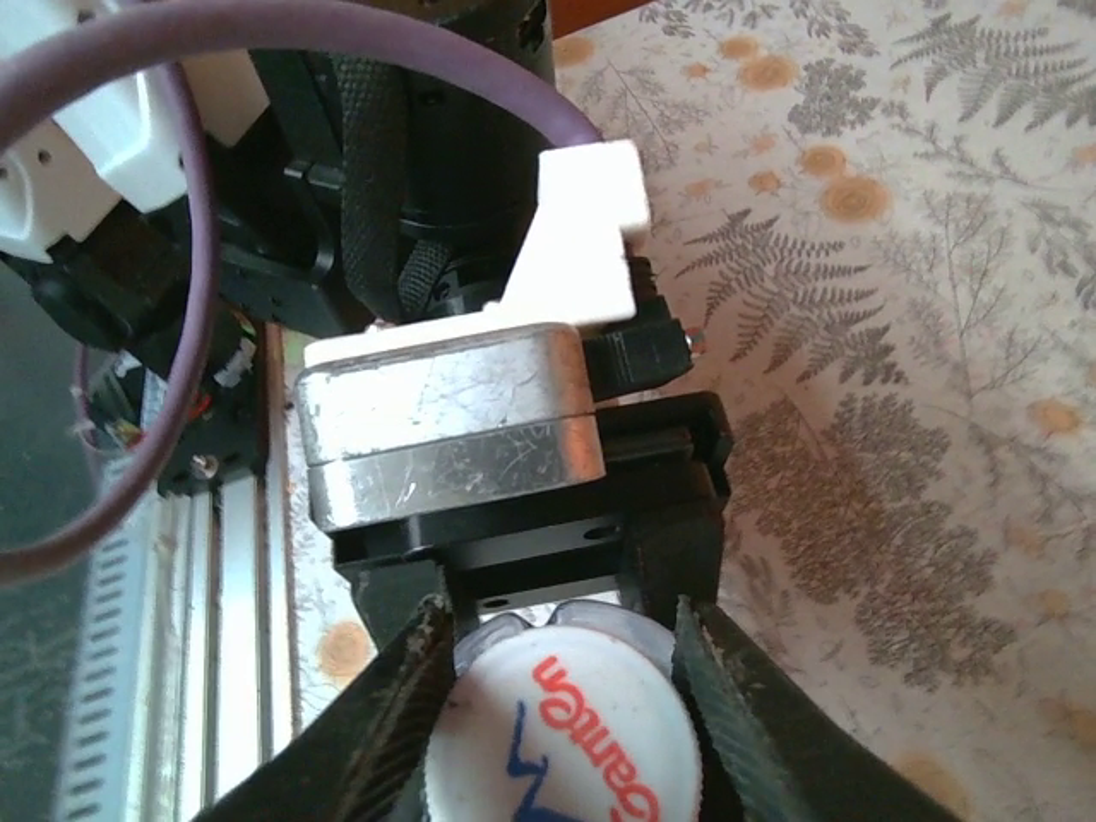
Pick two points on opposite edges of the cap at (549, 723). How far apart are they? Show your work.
Actual span ~ 3.0 cm
Edges: (437, 723), (690, 723)
Apparent span = 690 - 437 = 253 px
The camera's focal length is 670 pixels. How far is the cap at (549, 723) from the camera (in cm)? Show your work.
Depth = focal length * actual span / apparent span = 670 * 3.0 / 253 = 7.9 cm
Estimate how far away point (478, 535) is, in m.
0.137
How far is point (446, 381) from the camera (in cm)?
9.2
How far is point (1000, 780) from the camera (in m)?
0.251
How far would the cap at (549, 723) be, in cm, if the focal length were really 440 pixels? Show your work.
Depth = focal length * actual span / apparent span = 440 * 3.0 / 253 = 5.2 cm
